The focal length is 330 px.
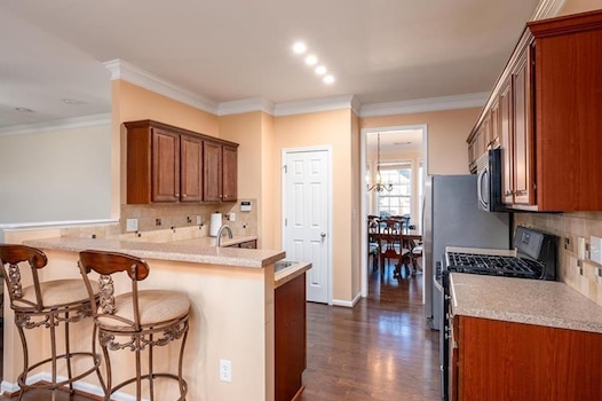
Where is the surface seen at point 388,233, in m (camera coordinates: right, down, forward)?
(1.58, 0.59, 6.14)

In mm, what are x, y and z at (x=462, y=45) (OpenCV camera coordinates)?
(1441, -1389, 3026)

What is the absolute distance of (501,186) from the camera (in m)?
2.32

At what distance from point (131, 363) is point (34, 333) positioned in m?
0.91

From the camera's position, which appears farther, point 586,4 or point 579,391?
point 586,4

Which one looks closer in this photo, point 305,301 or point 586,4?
point 586,4

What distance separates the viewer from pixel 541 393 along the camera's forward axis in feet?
4.84

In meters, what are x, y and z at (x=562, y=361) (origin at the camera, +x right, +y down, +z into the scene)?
(1.10, 0.68, 1.45)

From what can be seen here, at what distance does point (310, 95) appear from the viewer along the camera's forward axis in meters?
4.36

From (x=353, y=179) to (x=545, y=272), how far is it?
8.47ft

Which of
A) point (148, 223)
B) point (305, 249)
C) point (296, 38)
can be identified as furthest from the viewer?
point (305, 249)

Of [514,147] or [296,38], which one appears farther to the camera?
[296,38]

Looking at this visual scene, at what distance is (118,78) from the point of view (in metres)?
3.27

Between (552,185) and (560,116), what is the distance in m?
0.31

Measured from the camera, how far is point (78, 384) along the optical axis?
2373 mm

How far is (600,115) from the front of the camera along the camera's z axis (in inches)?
58.2

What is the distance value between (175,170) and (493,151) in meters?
3.00

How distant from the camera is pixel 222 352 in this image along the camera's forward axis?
6.42 feet

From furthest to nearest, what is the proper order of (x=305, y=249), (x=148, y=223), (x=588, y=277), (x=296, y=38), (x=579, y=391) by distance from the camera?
(x=305, y=249), (x=148, y=223), (x=296, y=38), (x=588, y=277), (x=579, y=391)

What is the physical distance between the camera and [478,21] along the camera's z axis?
2.62 m

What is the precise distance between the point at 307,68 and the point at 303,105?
1182mm

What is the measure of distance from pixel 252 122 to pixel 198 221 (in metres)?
1.56

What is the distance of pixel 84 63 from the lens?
3287mm
